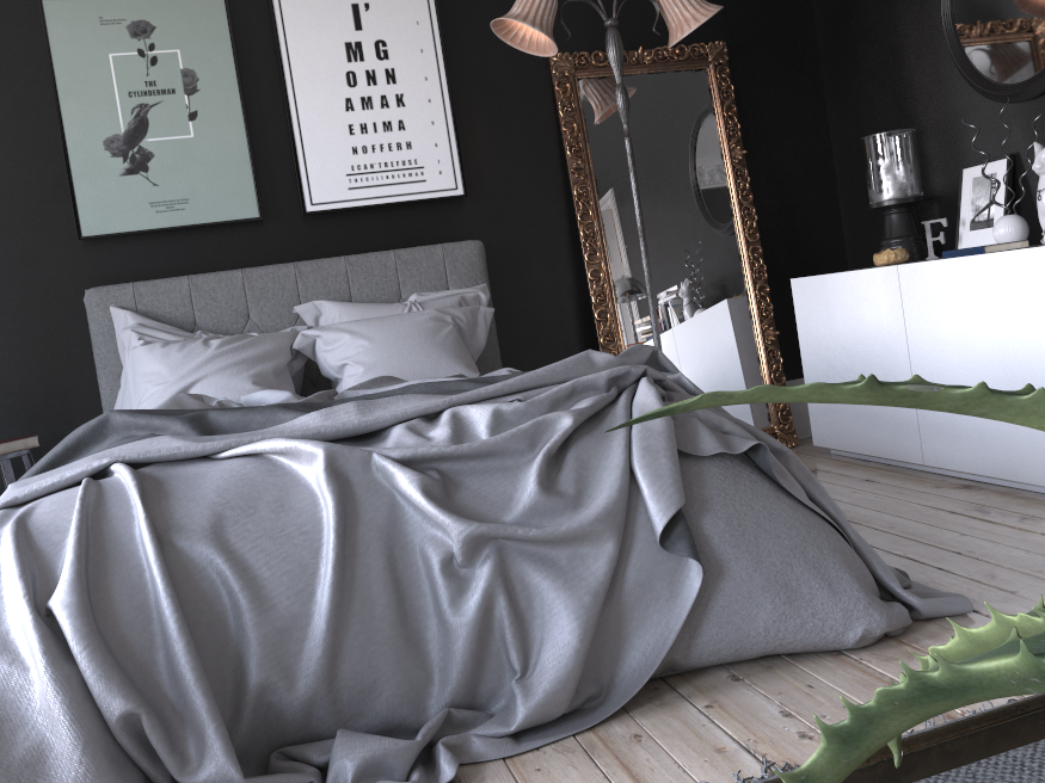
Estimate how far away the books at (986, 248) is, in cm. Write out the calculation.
Opposite edges: (942, 254), (1029, 243)
Physical span ≈ 33.2 cm
Span in pixels = √((1029 - 942)² + (254 - 243)²) = 88 px
Focal length ≈ 1060 px
Depth = focal length × physical span / span in pixels = 1060 × 33.2 / 88 = 399.9 cm
